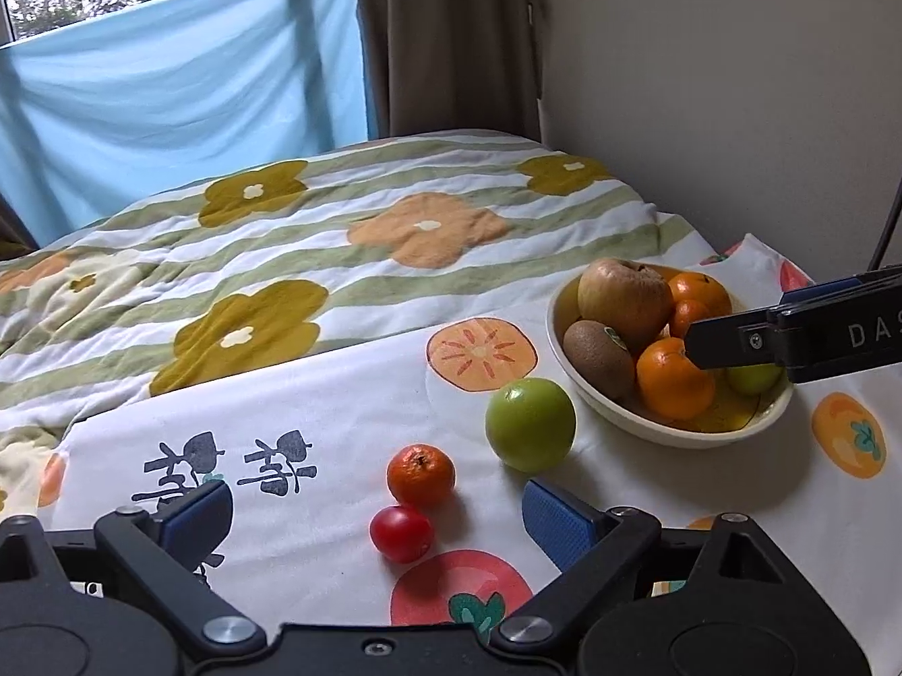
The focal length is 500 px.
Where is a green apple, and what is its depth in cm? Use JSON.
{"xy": [530, 422], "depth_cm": 27.1}
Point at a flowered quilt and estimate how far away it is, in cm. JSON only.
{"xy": [284, 261], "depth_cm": 86.2}
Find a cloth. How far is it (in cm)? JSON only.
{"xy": [96, 114], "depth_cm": 119.5}
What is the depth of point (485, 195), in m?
0.976
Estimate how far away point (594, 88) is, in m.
1.090
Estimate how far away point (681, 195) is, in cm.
96.6
